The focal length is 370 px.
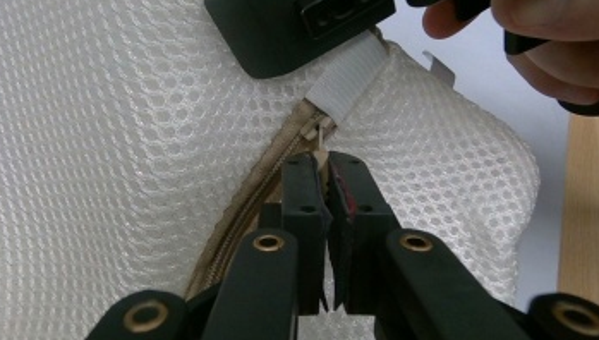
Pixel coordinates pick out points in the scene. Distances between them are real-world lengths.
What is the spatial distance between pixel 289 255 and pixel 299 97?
0.223ft

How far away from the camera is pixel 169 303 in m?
0.058

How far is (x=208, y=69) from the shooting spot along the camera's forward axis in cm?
11.4

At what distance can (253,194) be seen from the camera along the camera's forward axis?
4.43 inches

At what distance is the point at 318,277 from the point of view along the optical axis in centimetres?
7.9

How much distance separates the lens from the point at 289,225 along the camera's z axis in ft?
0.250

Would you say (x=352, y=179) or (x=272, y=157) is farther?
(x=272, y=157)

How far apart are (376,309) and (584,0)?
82 mm

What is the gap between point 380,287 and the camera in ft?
0.250

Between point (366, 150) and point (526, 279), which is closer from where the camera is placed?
point (366, 150)

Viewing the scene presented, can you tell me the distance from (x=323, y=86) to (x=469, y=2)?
0.052 meters

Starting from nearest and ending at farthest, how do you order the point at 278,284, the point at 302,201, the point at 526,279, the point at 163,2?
the point at 278,284, the point at 302,201, the point at 163,2, the point at 526,279

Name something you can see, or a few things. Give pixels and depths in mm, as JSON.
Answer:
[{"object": "tan zipper", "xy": [249, 212], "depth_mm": 114}]

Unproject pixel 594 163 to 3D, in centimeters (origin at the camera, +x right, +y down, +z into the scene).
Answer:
(19.2, -0.4, 24.9)

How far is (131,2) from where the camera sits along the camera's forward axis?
0.107m

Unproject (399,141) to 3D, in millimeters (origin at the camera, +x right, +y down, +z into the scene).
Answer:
(34, -10, 131)

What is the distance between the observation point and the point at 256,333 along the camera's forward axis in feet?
0.169

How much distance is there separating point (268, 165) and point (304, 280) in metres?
0.049
